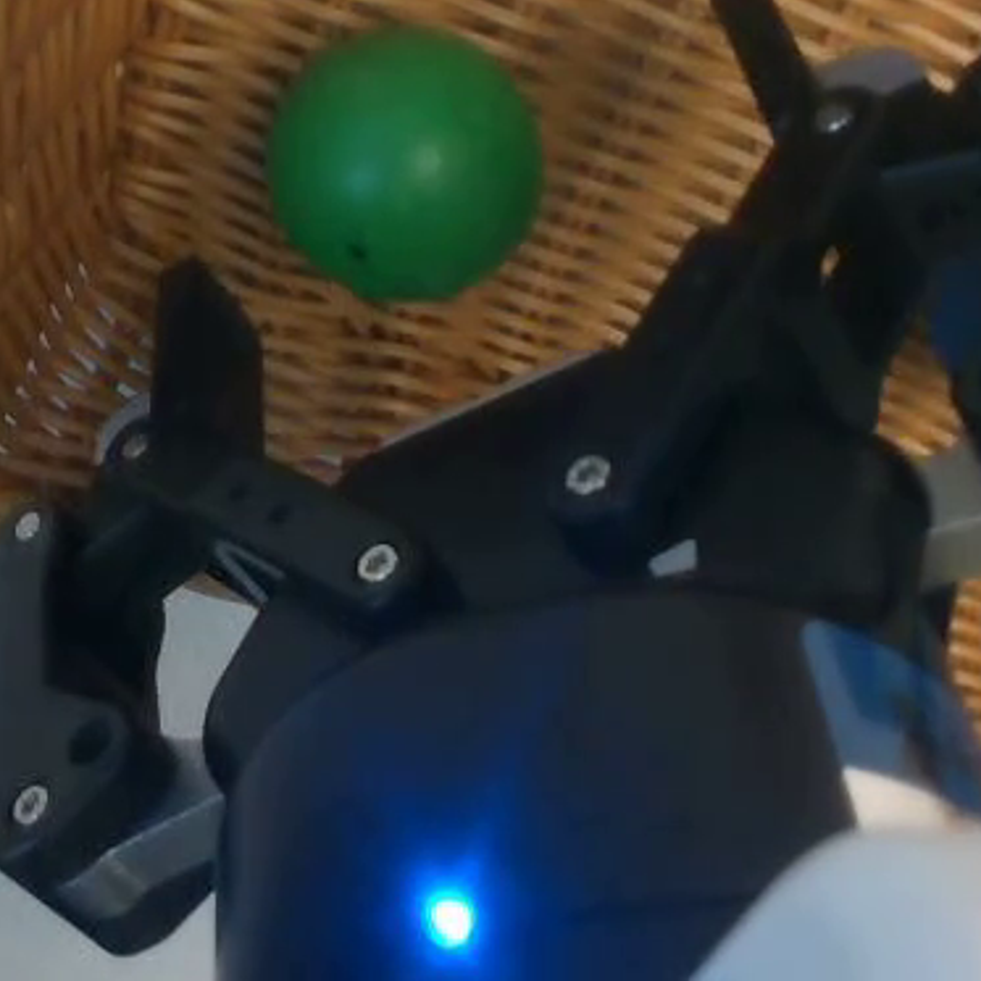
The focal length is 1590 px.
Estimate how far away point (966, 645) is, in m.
0.324
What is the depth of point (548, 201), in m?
0.287
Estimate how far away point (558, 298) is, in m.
0.303
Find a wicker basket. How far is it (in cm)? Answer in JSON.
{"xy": [19, 117], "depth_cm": 24.3}
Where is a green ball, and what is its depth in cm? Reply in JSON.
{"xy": [408, 161], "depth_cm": 24.8}
